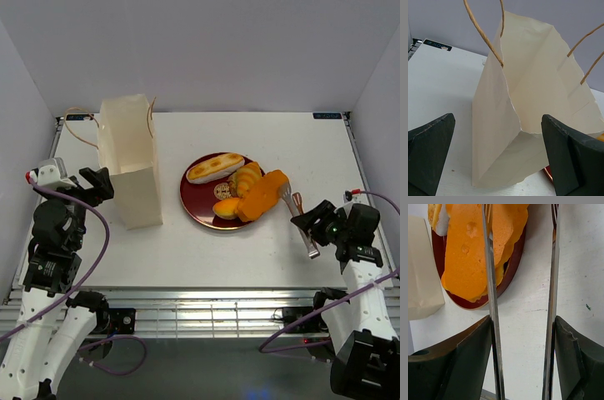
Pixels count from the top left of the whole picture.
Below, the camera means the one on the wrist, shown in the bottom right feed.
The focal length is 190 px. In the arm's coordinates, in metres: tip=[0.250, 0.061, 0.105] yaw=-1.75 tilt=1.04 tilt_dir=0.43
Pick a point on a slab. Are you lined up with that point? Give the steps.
Slab: at (470, 253)
Where the gripper would land if lowered straight down: (580, 307)
Gap right in the picture ~ -0.110 m
Gap up in the picture ~ 0.063 m
Picture right, in the arm's axes = (cos(yaw), sin(yaw)) = (cos(-1.75), sin(-1.75)) = (-0.178, -0.984)
Picture up, in the arm's axes = (-sin(yaw), cos(yaw)) = (0.984, -0.178)
Move = gap right * picture right + gap up * picture up = -0.110 * (-0.178, -0.984) + 0.063 * (0.984, -0.178) = (0.082, 0.097) m
Goal = tip + move = (0.250, 0.061) + (0.082, 0.097) = (0.332, 0.158) m
Distance to move = sqrt(0.082**2 + 0.097**2) = 0.127 m
Lined up (within 0.02 m)? 0.127 >= 0.02, so no
